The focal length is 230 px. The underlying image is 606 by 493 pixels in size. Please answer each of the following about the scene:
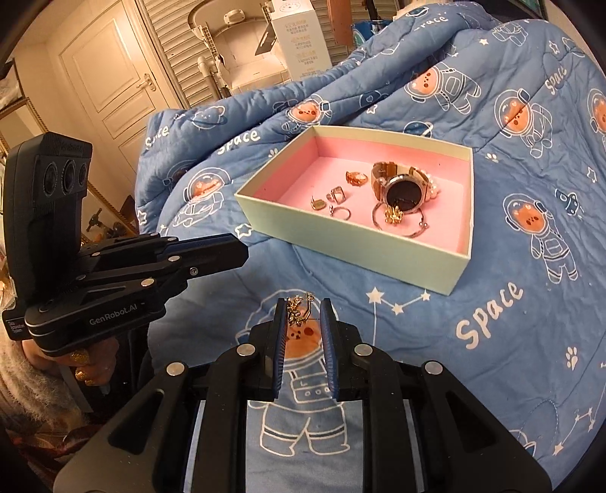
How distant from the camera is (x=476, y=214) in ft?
0.600

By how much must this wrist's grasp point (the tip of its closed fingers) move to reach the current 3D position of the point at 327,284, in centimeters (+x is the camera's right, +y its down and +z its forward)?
(1.9, -0.5, 5.2)

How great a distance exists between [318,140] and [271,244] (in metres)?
0.160

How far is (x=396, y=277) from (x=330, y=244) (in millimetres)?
58

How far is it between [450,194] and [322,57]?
502 millimetres

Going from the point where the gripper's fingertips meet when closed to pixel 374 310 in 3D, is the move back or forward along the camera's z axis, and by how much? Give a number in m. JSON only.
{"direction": "forward", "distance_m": 0.029}

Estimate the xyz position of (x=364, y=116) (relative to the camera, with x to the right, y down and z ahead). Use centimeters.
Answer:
(9.9, -20.6, 32.5)

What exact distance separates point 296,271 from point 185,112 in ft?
1.145

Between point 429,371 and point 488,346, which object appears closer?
point 429,371

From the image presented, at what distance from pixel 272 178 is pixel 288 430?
0.230 meters

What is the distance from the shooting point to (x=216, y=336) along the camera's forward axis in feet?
0.556

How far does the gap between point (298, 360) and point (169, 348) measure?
0.116 meters

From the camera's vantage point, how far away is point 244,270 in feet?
0.689

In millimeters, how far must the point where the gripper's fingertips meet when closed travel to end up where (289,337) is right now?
45

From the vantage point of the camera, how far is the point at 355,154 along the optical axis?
0.274 metres

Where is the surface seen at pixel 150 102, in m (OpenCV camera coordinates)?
(-1.319, -1.235, 1.427)

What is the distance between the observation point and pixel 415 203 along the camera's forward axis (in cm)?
19.6

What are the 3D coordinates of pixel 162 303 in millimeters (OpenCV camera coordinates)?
(-67, 28, 94)

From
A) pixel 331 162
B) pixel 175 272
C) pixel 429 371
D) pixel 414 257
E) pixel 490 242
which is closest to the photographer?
pixel 429 371

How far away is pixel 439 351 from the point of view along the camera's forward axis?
4.93 inches

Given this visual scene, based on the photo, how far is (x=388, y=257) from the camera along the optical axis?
0.507 feet

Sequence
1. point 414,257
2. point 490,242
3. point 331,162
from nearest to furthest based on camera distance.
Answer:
point 414,257, point 490,242, point 331,162

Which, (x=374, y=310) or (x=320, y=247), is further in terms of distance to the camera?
(x=320, y=247)

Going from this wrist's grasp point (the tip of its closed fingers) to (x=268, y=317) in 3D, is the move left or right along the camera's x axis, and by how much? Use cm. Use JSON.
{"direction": "left", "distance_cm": 2.7}

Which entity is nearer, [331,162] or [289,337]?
[289,337]

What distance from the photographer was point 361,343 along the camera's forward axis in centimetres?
8.4

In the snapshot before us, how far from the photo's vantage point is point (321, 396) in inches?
5.03
